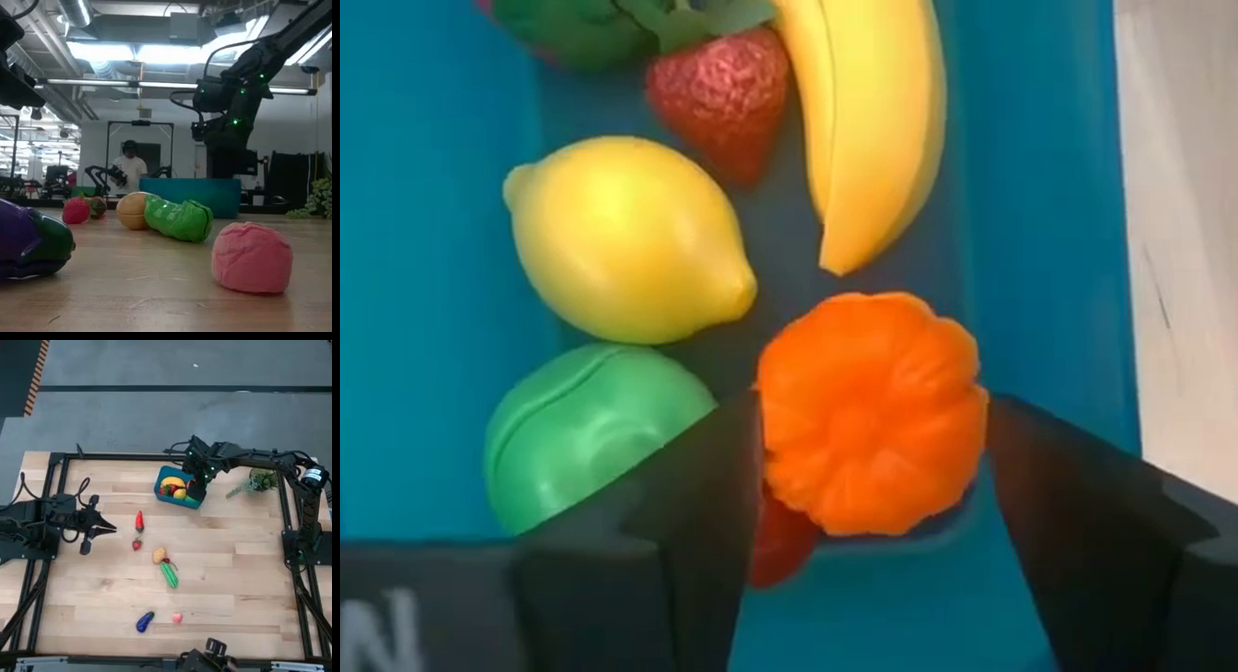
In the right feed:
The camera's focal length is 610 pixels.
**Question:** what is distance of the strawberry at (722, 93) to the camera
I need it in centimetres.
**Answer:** 12.9 cm

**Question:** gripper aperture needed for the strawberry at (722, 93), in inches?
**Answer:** 1.0 in

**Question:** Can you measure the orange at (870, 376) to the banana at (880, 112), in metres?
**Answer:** 0.054 m

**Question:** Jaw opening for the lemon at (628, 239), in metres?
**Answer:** 0.047 m

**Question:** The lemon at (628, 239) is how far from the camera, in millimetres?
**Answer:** 117 mm

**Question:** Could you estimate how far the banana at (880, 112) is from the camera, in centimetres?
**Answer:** 12.5 cm

